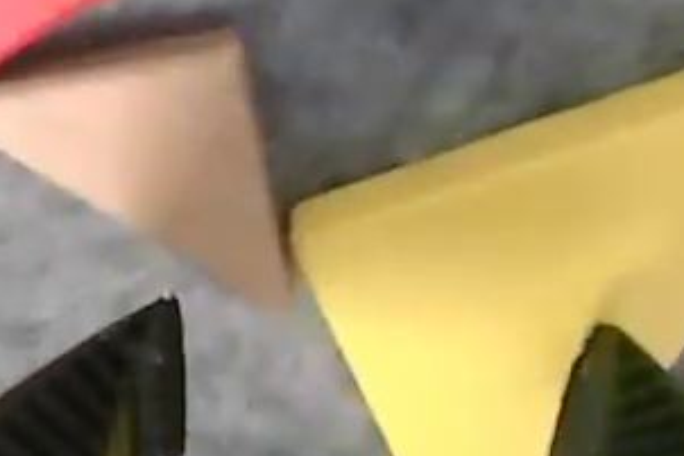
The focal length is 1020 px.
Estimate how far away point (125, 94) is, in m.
0.108
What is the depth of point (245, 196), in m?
0.115
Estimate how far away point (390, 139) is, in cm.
11.7
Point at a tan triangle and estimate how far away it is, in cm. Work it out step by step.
Pixel: (143, 150)
Edges: (101, 212), (207, 30)
Span in pixels = √((207 − 101)² + (212 − 30)²) = 211 px
Actual span ≈ 2.4 cm
Depth = focal length × actual span ÷ span in pixels = 1020 × 2.4 ÷ 211 = 11.6 cm
